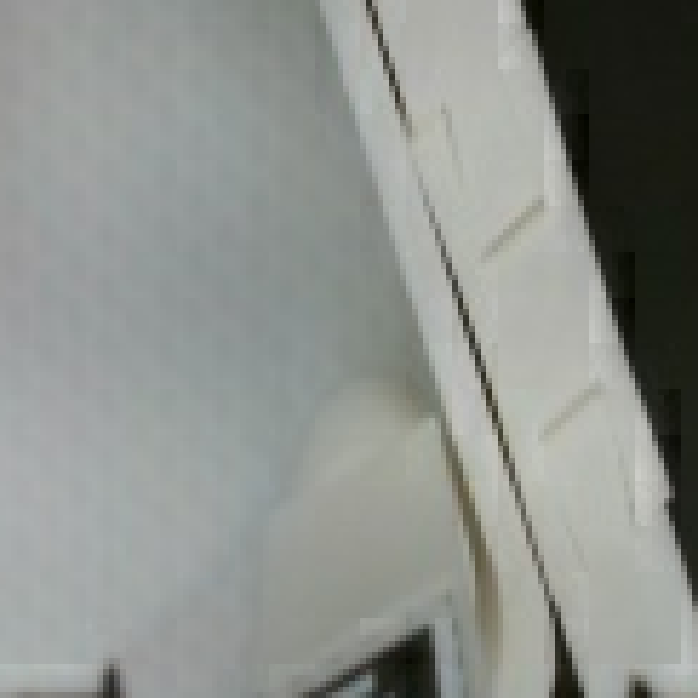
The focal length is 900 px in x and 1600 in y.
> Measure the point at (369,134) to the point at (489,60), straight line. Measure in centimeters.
The distance is about 2.0 centimeters.
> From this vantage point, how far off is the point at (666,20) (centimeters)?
Depth: 17.1 centimeters.
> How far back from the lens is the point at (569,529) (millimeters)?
About 156 millimeters.
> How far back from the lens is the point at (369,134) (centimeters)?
Maybe 14.7 centimeters.
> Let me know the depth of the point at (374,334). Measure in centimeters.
Looks like 17.7 centimeters.
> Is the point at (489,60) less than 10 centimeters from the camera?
No
